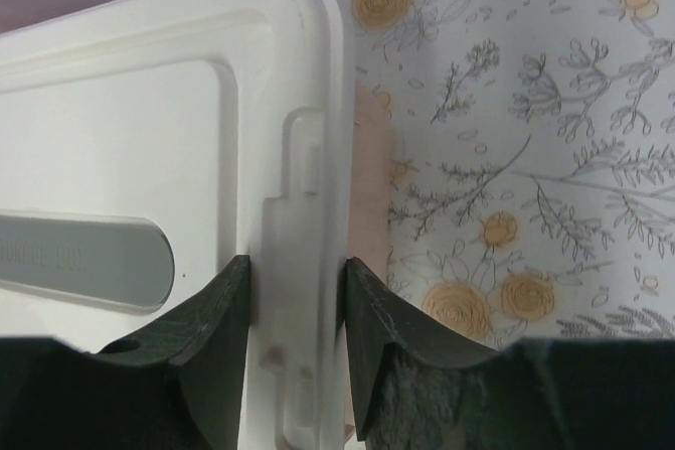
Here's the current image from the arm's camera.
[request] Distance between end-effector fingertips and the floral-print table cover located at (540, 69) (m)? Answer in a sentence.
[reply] The distance from the fingertips to the floral-print table cover located at (540, 69) is 0.187 m.
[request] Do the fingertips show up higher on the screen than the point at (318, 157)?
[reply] No.
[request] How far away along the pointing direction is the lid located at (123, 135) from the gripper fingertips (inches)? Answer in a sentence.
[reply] Only counting the approach direction, the lid located at (123, 135) is forward of the fingertip plane by 2.1 in.
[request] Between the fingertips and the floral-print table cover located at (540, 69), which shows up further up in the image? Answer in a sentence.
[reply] The floral-print table cover located at (540, 69) is further up in the image.
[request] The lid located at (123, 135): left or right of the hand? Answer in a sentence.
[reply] To grasp the lid located at (123, 135), the jaws have to slide left.
